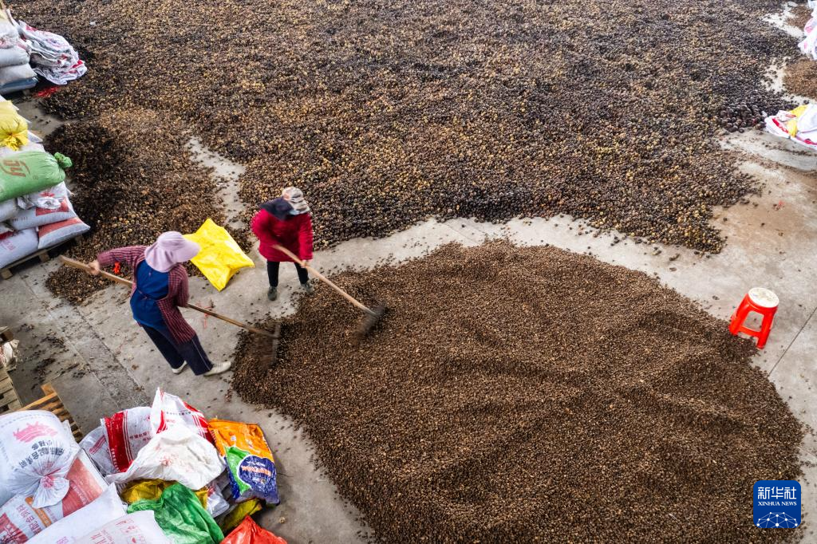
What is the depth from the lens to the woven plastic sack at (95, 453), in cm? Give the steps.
Edges: (95, 427), (106, 476)
Real span across the line of sight ≈ 32.4 cm
Span in pixels = sqrt((106 - 95)^2 + (476 - 427)^2) = 50 px
Focal length ≈ 540 px
Distance from the camera = focal length * real span / span in pixels = 540 * 32.4 / 50 = 349.9 cm
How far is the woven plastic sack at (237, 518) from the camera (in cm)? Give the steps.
Edges: (220, 527), (259, 500)
Real span across the line of sight ≈ 31.9 cm
Span in pixels = sqrt((259 - 220)^2 + (527 - 500)^2) = 47 px
Distance from the camera = focal length * real span / span in pixels = 540 * 31.9 / 47 = 366.5 cm
